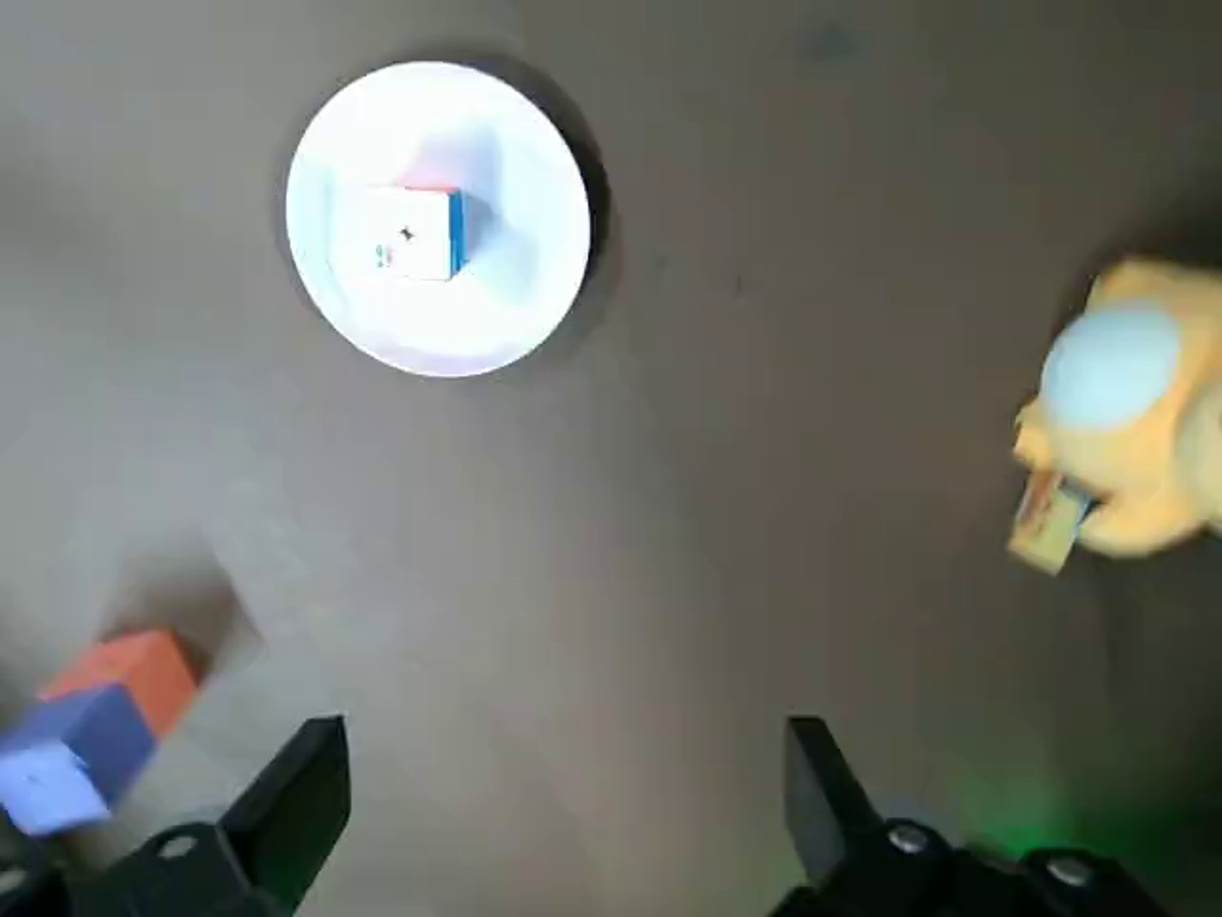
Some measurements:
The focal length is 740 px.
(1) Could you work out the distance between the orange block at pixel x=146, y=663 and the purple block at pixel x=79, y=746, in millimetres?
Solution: 80mm
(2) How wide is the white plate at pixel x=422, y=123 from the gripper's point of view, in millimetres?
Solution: 185mm
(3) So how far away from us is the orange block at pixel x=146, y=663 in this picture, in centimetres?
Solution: 52.6cm
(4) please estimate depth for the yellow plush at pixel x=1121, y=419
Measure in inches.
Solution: 16.3in
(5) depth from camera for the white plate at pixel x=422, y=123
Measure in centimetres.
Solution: 43.8cm
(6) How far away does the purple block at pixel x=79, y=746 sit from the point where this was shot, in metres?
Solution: 0.452m
